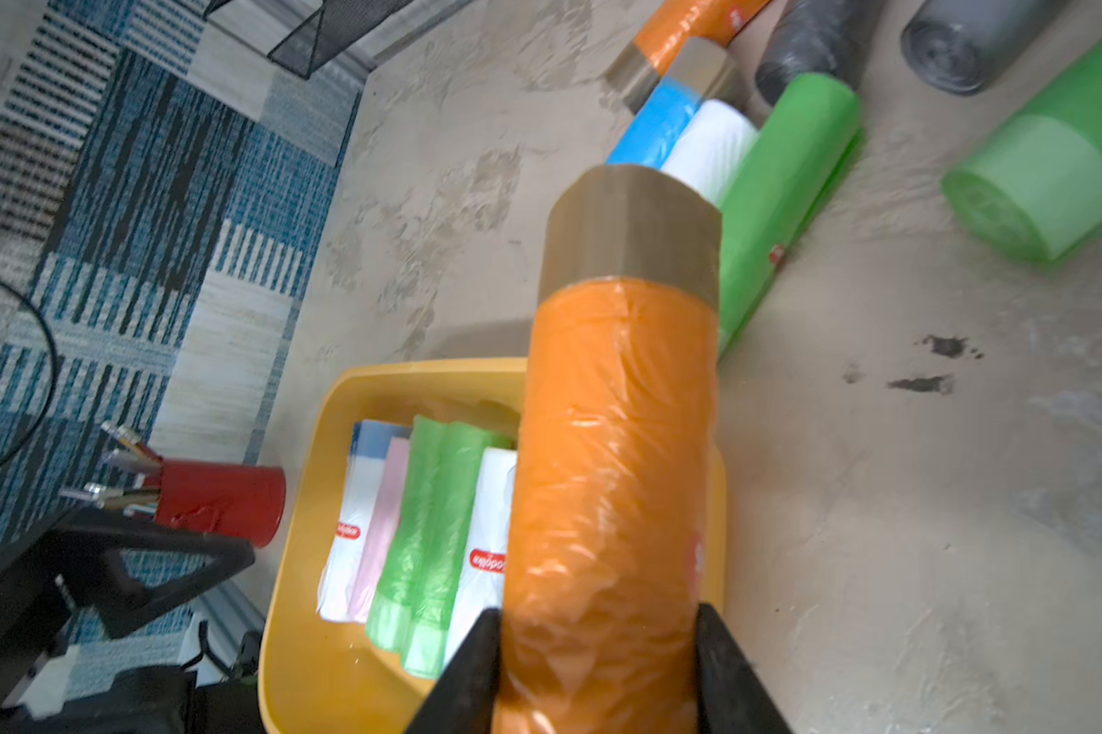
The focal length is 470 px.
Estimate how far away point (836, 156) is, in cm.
24.0
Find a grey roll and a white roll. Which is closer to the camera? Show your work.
Grey roll: at (825, 26), depth ≈ 23.4 cm
White roll: at (718, 137), depth ≈ 26.0 cm
Compare the depths: 23.4 < 26.0
Closer to the camera: grey roll
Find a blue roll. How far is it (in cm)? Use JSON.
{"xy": [671, 105], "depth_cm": 28.6}
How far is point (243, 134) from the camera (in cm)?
68.1
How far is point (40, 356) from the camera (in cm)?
55.0
